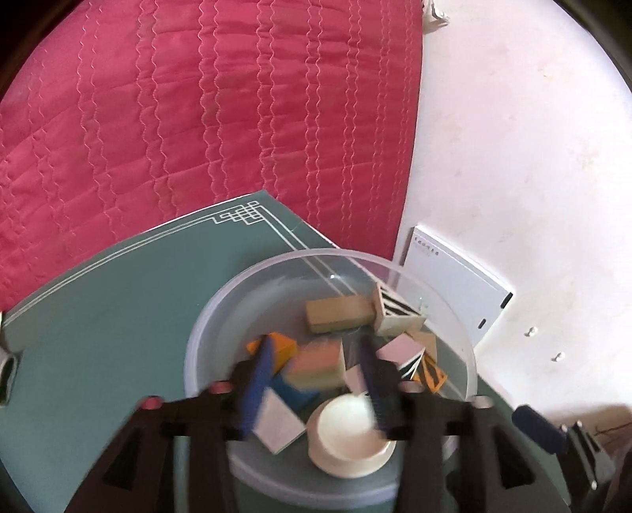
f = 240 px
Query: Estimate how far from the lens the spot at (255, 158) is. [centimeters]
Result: Around 39.6 centimeters
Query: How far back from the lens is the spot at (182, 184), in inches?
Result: Around 13.5 inches
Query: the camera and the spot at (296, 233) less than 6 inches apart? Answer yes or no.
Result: No
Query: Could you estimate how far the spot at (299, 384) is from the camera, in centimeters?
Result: Around 12.9 centimeters
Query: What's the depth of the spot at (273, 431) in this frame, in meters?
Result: Around 0.130 meters
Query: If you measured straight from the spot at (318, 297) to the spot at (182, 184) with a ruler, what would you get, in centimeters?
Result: Around 30.6 centimeters
